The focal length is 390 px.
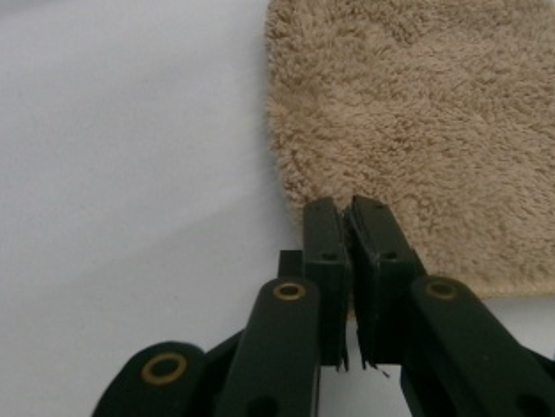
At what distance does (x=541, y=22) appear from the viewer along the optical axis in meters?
0.157

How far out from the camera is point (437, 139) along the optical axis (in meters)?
0.120

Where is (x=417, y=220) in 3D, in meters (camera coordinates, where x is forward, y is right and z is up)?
(0.105, 0.039, -0.003)

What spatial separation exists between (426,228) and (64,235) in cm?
10.8

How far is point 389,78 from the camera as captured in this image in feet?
0.427

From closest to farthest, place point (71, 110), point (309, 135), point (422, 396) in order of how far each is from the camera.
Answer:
point (422, 396) < point (309, 135) < point (71, 110)

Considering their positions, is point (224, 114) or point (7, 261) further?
point (224, 114)

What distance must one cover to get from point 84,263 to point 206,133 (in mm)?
58

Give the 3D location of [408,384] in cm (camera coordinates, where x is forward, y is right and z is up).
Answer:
(7.0, 2.4, -3.3)

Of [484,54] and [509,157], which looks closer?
[509,157]

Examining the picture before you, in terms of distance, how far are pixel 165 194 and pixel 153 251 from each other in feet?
0.064

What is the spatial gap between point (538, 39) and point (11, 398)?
0.219 metres

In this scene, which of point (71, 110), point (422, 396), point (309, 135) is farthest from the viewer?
point (71, 110)

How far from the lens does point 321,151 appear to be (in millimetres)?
112

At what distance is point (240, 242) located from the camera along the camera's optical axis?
4.94 inches

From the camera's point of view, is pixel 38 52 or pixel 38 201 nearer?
pixel 38 201

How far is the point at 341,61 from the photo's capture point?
0.426 ft

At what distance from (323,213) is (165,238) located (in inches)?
2.24

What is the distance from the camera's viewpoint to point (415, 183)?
0.362 feet

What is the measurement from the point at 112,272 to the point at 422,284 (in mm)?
91

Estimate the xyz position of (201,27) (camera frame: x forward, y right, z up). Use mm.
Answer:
(159, -31, 74)

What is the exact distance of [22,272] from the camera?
11.6 cm

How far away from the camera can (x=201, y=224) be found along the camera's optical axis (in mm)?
127
